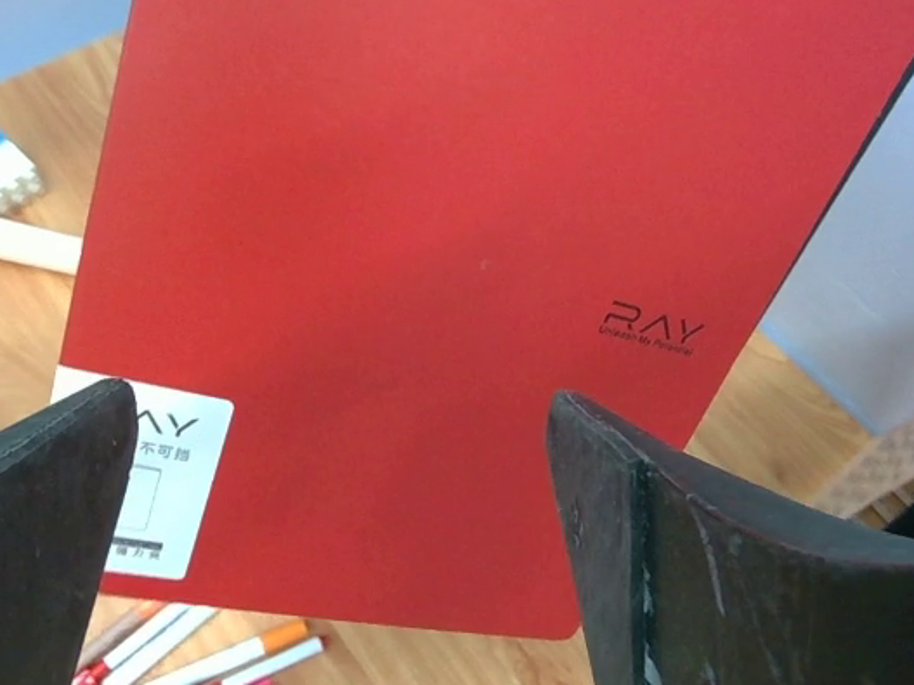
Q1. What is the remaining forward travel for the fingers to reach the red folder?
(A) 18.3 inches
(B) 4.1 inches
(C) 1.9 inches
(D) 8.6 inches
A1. B

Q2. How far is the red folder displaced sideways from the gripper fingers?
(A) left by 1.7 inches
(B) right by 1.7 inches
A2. B

